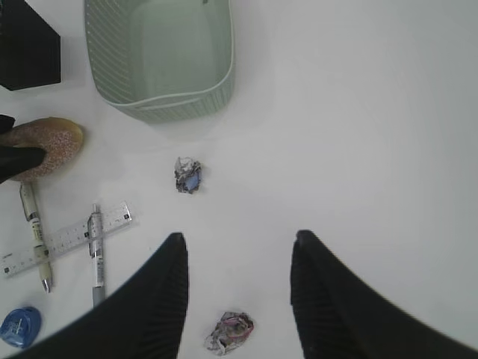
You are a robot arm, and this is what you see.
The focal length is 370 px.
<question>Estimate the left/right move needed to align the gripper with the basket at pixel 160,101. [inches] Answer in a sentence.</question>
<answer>Measured sideways from the fingers, the position of the basket at pixel 160,101 is 2.8 inches to the left.</answer>
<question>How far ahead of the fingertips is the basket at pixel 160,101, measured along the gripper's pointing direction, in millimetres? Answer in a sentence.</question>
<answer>Looking down the gripper's axis, the fingertips are behind the basket at pixel 160,101 by 266 millimetres.</answer>
